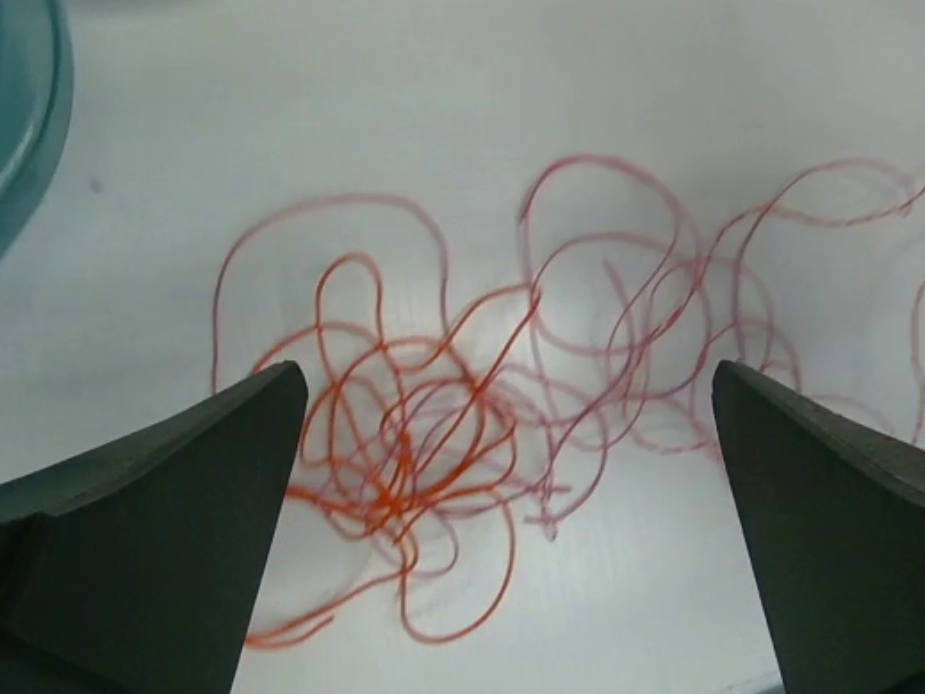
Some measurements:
**Would cropping away the right half of the photo leave the part of the teal container near (x=4, y=43) in it?**
Yes

**Which half of the photo would you search to find the part of the teal container near (x=4, y=43), left or right?**
Left

